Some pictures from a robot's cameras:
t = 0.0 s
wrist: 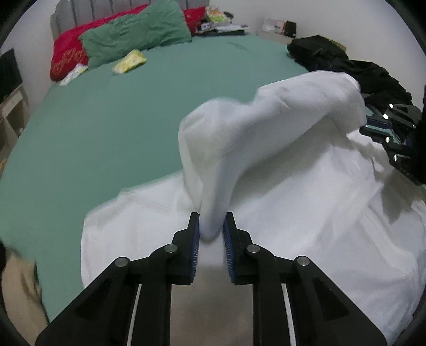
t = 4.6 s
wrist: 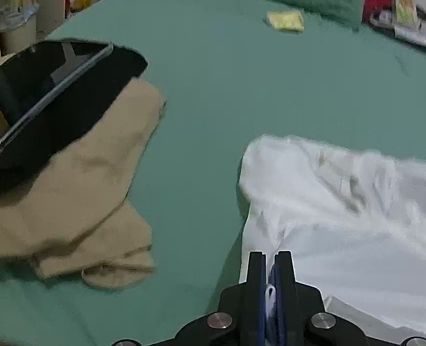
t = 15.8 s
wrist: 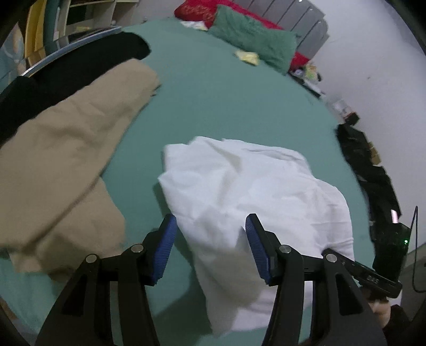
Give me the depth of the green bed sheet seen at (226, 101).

30.8 centimeters

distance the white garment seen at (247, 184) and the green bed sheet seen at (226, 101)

20.6 centimeters

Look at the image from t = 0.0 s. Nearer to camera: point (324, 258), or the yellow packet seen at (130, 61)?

point (324, 258)

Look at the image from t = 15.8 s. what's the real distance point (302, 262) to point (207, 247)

8.2 centimeters

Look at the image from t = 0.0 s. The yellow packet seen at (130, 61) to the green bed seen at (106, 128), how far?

36.0 centimeters

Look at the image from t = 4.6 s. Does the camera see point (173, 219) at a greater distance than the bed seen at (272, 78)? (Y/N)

N

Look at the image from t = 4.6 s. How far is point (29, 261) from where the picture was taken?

24.6 centimeters

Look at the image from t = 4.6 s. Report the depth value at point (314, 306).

8.0 centimeters

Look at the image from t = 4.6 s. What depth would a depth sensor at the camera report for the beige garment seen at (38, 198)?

24.5 centimeters

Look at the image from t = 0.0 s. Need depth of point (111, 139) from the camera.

20.8 centimeters

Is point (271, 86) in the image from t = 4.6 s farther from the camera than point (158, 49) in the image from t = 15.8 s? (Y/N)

Y

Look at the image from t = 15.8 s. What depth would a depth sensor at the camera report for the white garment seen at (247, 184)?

17.4 centimeters

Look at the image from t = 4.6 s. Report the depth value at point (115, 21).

69.6 centimeters

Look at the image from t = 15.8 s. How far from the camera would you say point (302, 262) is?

6.1 centimeters

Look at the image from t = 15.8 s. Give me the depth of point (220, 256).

12.1 centimeters

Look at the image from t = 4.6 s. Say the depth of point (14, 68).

36.1 centimeters

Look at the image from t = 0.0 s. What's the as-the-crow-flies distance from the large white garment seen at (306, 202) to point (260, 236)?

5.7 centimeters

